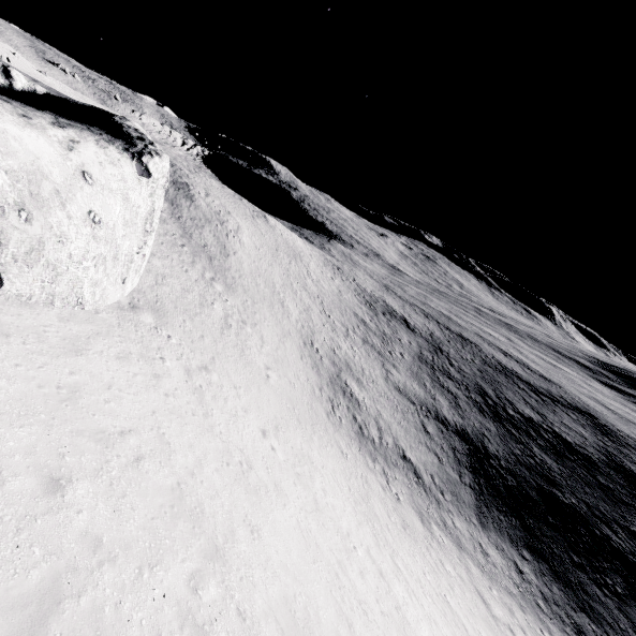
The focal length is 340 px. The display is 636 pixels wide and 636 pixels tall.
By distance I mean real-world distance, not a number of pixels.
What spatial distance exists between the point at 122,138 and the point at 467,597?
110 feet

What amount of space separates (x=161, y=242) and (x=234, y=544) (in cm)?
2418

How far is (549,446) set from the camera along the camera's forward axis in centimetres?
5218

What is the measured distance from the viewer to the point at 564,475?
46.6 meters

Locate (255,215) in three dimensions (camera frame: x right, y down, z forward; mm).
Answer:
(-10126, -16688, 55694)

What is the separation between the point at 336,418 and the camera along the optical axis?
31.6m

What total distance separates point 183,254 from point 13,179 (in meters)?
19.4

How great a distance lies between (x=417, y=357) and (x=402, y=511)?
33.9 m

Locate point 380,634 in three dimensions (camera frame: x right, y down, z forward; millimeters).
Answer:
(2182, 11133, 12038)

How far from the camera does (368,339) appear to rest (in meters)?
52.7

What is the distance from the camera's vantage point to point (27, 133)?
11220 mm

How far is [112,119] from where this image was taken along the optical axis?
59.2 ft

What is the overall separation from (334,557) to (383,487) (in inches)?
608

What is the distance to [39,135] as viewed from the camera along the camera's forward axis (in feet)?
38.4

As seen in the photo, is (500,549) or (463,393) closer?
(500,549)

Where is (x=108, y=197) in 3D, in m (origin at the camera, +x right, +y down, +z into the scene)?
(-8.74, -5.01, 14.26)

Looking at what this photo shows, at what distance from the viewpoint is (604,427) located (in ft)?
224

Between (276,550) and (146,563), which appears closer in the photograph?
(146,563)

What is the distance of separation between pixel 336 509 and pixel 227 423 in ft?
26.8

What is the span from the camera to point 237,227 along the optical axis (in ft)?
143

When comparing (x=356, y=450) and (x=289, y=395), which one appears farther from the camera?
(x=356, y=450)

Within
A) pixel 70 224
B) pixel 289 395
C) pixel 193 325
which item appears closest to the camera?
pixel 70 224

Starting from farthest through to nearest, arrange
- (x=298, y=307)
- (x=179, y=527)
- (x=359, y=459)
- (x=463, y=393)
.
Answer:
1. (x=463, y=393)
2. (x=298, y=307)
3. (x=359, y=459)
4. (x=179, y=527)
